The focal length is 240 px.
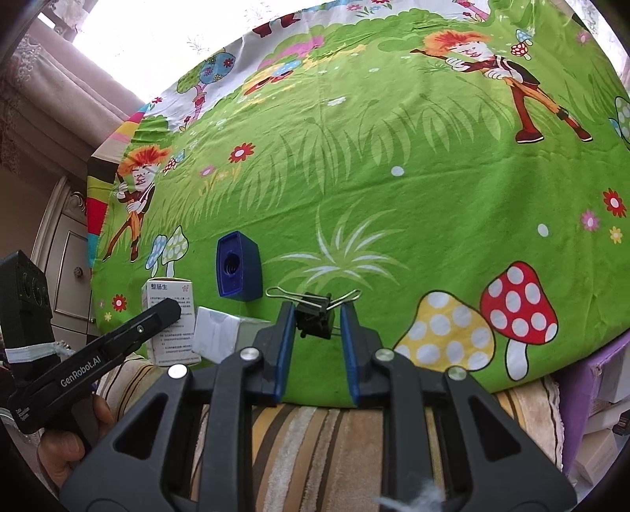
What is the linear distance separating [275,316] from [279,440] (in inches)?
3.57

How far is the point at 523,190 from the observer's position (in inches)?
4.95

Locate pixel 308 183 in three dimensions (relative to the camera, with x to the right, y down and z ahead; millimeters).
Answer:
(-9, -53, 205)

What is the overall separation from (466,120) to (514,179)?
0.071m

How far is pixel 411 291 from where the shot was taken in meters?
0.140

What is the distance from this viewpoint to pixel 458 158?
15.7 cm

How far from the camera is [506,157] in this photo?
137 mm

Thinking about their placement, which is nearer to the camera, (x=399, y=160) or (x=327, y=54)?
(x=399, y=160)

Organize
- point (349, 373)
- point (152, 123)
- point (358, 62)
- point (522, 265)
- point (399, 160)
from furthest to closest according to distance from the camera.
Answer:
point (152, 123), point (358, 62), point (399, 160), point (522, 265), point (349, 373)

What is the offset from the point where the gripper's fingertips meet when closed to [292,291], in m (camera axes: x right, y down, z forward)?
(-0.020, -0.003, 0.044)

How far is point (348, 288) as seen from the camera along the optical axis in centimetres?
15.8

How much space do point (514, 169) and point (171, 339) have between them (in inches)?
11.32

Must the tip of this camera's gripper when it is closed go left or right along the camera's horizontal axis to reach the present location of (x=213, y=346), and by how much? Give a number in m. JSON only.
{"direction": "left", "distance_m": 0.067}

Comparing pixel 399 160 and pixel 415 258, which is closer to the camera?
pixel 415 258

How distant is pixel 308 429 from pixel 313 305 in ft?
0.260

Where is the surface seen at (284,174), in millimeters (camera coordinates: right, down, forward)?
(-32, -66, 221)

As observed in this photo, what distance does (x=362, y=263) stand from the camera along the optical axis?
0.526ft

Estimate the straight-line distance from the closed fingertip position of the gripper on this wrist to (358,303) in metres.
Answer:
0.033

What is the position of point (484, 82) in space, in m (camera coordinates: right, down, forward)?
(0.178, -0.174, 0.168)

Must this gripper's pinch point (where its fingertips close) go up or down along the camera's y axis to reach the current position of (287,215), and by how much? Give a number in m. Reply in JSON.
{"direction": "up", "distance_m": 0.061}

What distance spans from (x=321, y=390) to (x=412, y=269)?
0.098 m

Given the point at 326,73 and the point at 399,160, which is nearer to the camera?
the point at 399,160

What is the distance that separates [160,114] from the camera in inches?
17.01

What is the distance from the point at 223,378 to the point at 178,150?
438mm

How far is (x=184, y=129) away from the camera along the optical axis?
0.413 meters

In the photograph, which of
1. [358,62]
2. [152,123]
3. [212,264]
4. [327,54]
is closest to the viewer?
[212,264]

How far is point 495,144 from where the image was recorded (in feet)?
0.476
